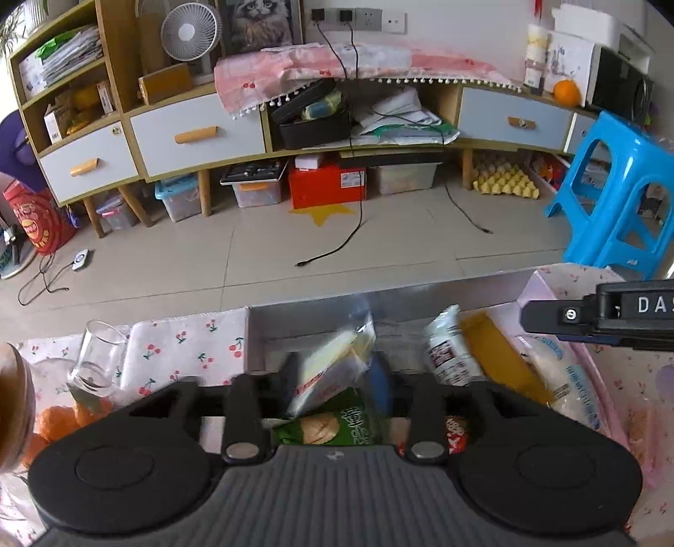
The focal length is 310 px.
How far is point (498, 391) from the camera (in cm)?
8.3
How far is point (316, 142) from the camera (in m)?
0.77
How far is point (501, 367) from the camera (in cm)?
19.3
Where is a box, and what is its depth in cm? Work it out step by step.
Pixel: (328, 185)
Endpoints: (290, 187), (365, 182)
Apparent size = √((365 - 290)² + (187 - 182)²) = 75 px
Real size ≈ 21.9 cm
Depth = focal length × real size / apparent size = 310 × 21.9 / 75 = 90.5 cm
